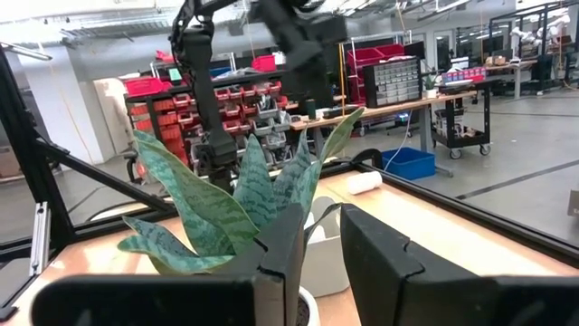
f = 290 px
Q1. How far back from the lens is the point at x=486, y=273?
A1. 0.35 m

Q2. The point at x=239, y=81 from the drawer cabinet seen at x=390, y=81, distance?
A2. 1.36 m

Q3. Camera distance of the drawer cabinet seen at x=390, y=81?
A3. 2.65 m

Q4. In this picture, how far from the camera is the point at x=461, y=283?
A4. 0.04 m

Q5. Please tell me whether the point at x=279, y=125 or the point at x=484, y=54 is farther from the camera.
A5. The point at x=484, y=54

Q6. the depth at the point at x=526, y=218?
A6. 1.89 m

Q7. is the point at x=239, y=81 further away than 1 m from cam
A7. Yes

